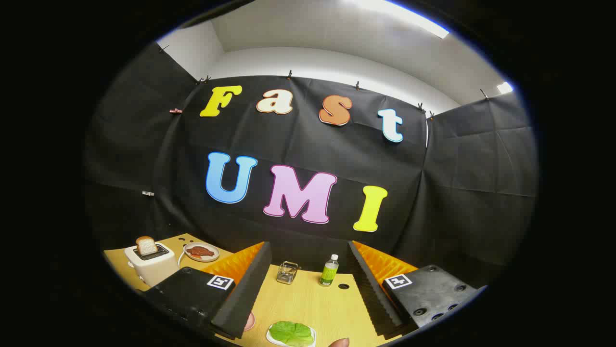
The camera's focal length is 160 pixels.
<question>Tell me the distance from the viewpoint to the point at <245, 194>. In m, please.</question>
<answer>about 0.806 m</answer>
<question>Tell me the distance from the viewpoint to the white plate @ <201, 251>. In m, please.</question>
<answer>about 0.593 m</answer>
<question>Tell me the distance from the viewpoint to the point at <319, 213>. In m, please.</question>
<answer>about 0.808 m</answer>
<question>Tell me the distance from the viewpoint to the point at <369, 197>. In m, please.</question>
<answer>about 0.833 m</answer>
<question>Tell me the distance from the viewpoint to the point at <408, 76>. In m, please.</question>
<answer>about 1.022 m</answer>
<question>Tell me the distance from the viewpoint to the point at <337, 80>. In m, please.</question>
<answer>about 0.962 m</answer>
